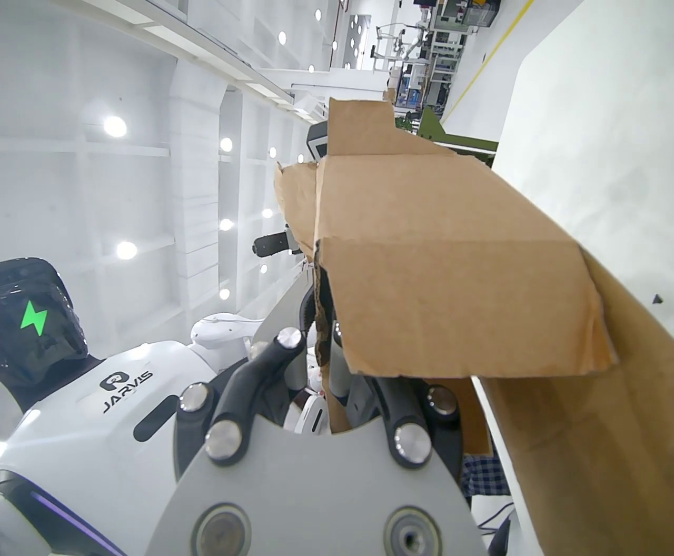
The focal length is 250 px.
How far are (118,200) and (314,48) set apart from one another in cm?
535.2

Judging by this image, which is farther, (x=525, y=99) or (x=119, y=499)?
(x=525, y=99)

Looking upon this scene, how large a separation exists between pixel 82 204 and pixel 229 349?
4.13 m

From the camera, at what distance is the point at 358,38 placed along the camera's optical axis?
18.725ft

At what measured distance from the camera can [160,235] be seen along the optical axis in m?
4.21

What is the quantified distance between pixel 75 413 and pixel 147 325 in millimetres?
4816

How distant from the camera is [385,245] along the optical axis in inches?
2.82

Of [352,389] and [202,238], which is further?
[202,238]

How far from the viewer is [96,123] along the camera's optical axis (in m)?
3.07

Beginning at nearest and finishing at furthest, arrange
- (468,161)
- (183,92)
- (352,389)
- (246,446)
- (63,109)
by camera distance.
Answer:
1. (246,446)
2. (352,389)
3. (468,161)
4. (63,109)
5. (183,92)

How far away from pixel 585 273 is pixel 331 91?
574.3cm

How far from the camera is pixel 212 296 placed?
510.7 centimetres

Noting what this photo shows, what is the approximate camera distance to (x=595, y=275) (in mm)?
64

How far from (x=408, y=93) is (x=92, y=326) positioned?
709.9 centimetres

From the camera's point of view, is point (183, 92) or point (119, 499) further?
point (183, 92)

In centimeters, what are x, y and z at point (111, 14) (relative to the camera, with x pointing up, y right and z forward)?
(296.9, -247.5, 253.5)

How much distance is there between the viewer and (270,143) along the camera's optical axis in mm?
5596

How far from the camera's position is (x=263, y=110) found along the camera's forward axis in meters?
5.10

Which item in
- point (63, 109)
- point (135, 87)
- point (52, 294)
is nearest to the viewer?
point (52, 294)

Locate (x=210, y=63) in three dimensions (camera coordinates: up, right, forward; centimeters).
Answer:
(317.2, -177.5, 367.7)

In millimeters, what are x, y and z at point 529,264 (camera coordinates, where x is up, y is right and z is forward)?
(2, 58, 68)

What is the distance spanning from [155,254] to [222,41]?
3554 millimetres

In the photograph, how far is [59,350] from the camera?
0.40 meters
